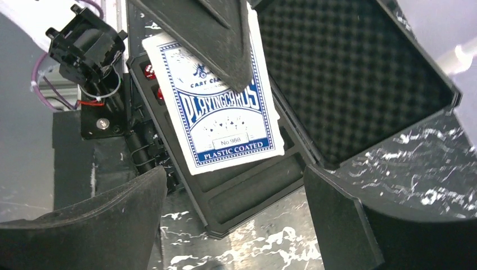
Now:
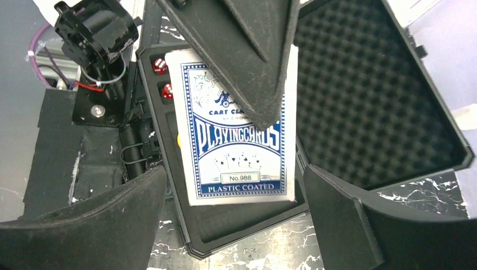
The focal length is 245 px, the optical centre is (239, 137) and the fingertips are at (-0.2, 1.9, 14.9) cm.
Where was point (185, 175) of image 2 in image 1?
[181, 147]
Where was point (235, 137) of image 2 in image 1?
[217, 104]
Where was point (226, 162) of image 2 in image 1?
[215, 128]
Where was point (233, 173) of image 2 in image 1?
[223, 138]
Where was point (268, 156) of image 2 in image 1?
[251, 116]
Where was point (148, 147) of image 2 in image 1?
[154, 147]
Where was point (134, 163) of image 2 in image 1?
[144, 164]
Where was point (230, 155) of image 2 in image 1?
[217, 121]
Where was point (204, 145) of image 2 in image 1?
[192, 116]
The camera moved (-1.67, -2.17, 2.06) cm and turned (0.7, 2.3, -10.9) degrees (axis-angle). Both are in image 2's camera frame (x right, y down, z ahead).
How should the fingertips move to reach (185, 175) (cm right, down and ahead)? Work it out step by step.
Same point in image 1: (181, 147)
Lens distortion: small
With the camera's turn undone = (181, 147) rotated by (-0.7, -2.3, 10.9) degrees = (169, 138)
Disparity in y = 138 - 175 = -37 px
Pixels from centre = 138 - 137 = 1 px
Depth = (focal length × move down - pixels from centre × move ahead) / disparity = (245 × (-2.17) - 1 × 2.06) / (-37) = (-531.65 - 2.06) / (-37) = -533.71 / (-37) = 14.4 cm
Right of the camera = (x - centre x) × depth / focal length = (185 - 239) × 14.4 / 245 = -3.2 cm
Down from the camera = (y - centre y) × depth / focal length = (175 - 137) × 14.4 / 245 = 2.2 cm
From the fingertips = (right, down, depth) - fingertips = (-3.2, 2.2, 14.4) - (-0.2, 1.9, 14.9) = (-3.0, 0.3, -0.5) cm
If I closed now, would that point be between the fingertips? maybe
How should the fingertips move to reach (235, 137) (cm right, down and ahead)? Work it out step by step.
Same point in image 1: (217, 104)
Lens distortion: small
With the camera's turn undone = (217, 104) rotated by (-0.7, -2.3, 10.9) degrees = (214, 102)
Disparity in y = 102 - 137 = -35 px
Pixels from centre = 102 - 137 = -35 px
Depth = (focal length × move down - pixels from centre × move ahead) / disparity = (245 × (-2.17) - (-35) × 2.06) / (-35) = (-531.65 - (-72.1)) / (-35) = -459.55 / (-35) = 13.1 cm
Right of the camera = (x - centre x) × depth / focal length = (235 - 239) × 13.1 / 245 = -0.2 cm
Down from the camera = (y - centre y) × depth / focal length = (137 - 137) × 13.1 / 245 = 0.0 cm
From the fingertips = (right, down, depth) - fingertips = (-0.2, 0.0, 13.1) - (-0.2, 1.9, 14.9) = (0.0, -1.9, -1.8) cm
If I closed now, would that point be between the fingertips? no
